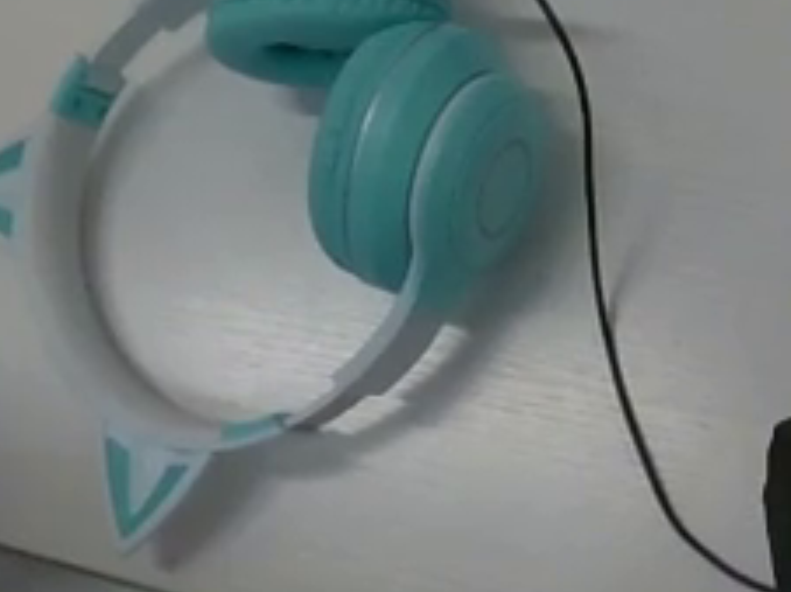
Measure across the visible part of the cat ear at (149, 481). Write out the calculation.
Real size ~ 3.5 cm
Opposite edges: (137, 546), (156, 446)
Apparent size = sqrt((156 - 137)**2 + (546 - 446)**2) = 102 px
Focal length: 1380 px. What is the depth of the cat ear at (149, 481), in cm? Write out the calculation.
Distance = focal length * real size / apparent size = 1380 * 3.5 / 102 = 47.4 cm
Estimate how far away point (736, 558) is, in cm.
43.3
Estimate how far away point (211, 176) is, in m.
0.529
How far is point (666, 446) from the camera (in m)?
0.448
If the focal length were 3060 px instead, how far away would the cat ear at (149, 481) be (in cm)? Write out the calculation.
Distance = focal length * real size / apparent size = 3060 * 3.5 / 102 = 105.0 cm
